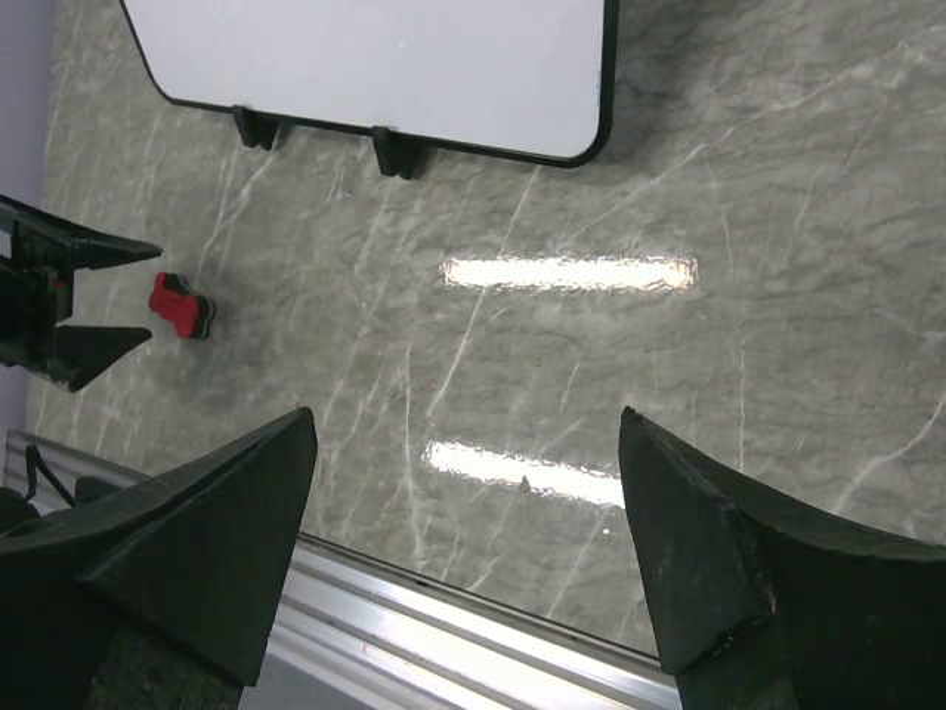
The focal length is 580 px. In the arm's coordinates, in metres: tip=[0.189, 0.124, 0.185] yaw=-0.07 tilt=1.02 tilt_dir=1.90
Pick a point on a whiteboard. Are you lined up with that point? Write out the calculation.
Whiteboard: at (497, 74)
Spot straight below the gripper: (665, 395)
Gap right in the picture ≈ -0.070 m
Gap up in the picture ≈ 0.166 m
Picture right, in the arm's axes = (cos(yaw), sin(yaw)) = (cos(-0.07), sin(-0.07)) = (0.998, -0.070)
Picture up, in the arm's axes = (-sin(yaw), cos(yaw)) = (0.070, 0.998)
Move = gap right × picture right + gap up × picture up = -0.070 × (0.998, -0.070) + 0.166 × (0.070, 0.998) = (-0.058, 0.171) m
Target = tip + move = (0.189, 0.124) + (-0.058, 0.171) = (0.131, 0.295) m
Distance to move = √((-0.058)² + 0.171²) = 0.181 m
Lined up (within 0.02 m)? 0.181 ≥ 0.02, so no
